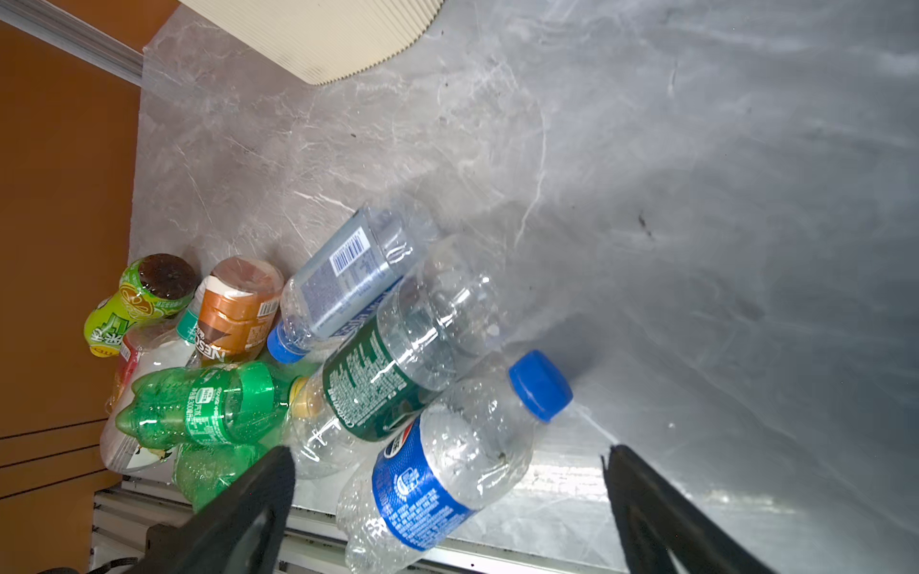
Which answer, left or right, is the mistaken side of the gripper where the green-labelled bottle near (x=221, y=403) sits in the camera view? right
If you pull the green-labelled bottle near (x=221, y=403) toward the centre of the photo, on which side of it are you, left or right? right
